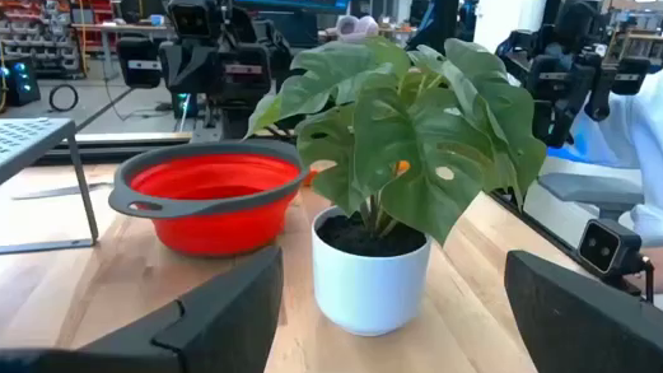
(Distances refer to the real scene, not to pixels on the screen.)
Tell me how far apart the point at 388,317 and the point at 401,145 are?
139mm

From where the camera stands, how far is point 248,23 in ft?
1.750

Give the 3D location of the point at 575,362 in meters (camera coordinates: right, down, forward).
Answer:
(0.046, 0.033, 0.074)

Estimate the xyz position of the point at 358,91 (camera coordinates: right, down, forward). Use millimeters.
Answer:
(15, -53, 232)

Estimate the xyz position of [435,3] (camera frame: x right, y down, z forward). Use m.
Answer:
(0.174, -0.305, 0.678)

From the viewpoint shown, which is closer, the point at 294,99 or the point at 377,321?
the point at 294,99

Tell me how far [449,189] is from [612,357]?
184 mm

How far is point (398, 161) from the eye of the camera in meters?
0.244

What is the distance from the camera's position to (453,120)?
233 mm

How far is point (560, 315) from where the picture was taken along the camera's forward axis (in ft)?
0.259

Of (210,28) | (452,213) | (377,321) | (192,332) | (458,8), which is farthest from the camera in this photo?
(458,8)

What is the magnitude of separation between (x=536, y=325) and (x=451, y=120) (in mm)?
163

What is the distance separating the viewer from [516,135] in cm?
24.6

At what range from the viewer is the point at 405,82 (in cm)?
24.3

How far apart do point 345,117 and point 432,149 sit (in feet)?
0.184

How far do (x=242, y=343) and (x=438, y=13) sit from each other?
0.714 metres

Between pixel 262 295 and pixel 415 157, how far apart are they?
172 millimetres

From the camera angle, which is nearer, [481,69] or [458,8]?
[481,69]

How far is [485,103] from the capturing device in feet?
0.748

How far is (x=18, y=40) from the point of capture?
366.8 cm

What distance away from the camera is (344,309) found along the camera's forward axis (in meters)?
0.307

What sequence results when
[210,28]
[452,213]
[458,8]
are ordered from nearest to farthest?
[452,213]
[210,28]
[458,8]

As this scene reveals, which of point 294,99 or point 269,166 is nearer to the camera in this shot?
point 294,99
